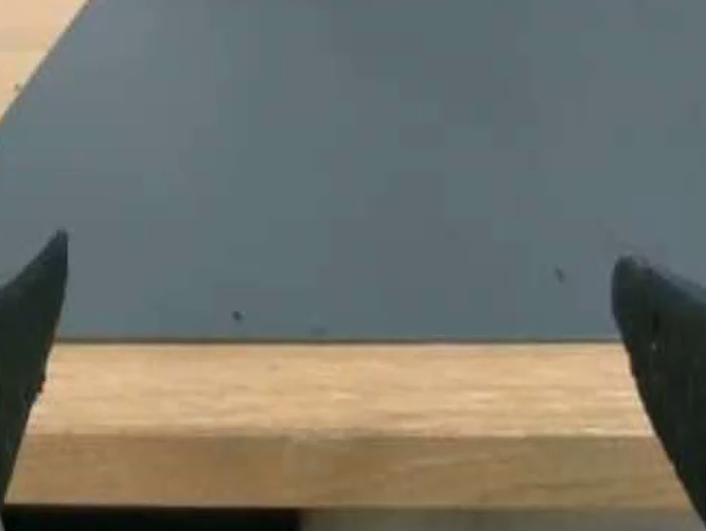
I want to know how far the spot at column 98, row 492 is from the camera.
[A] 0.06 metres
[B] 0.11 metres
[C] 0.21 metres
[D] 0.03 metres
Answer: C
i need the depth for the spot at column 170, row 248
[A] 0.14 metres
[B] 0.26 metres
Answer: B
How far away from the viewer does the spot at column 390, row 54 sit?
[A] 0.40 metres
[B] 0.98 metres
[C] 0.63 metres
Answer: A
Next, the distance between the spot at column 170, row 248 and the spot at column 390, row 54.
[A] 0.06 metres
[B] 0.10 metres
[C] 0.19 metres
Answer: C
